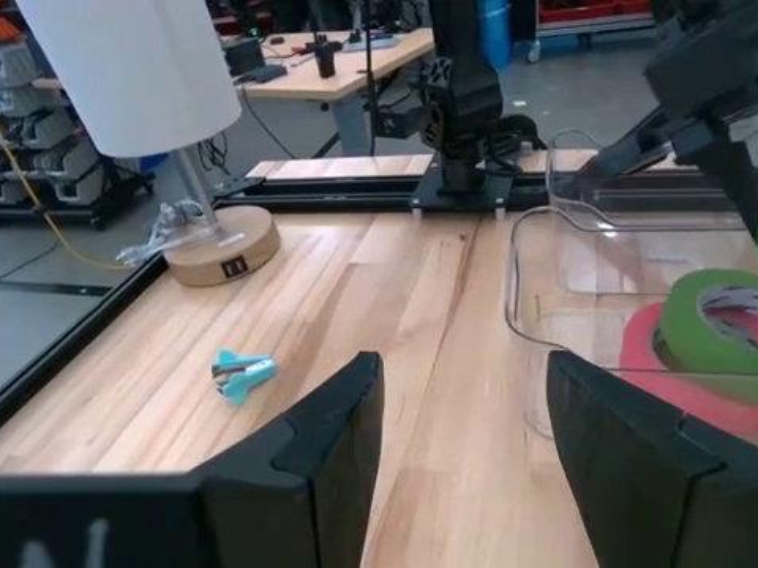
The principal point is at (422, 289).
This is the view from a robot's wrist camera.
[request] Give three numbers, x, y, z, in cm: the position of the teal staple remover relative to the camera, with axes x right, y down, z forward.
[reply] [-16.7, 7.7, 46.9]
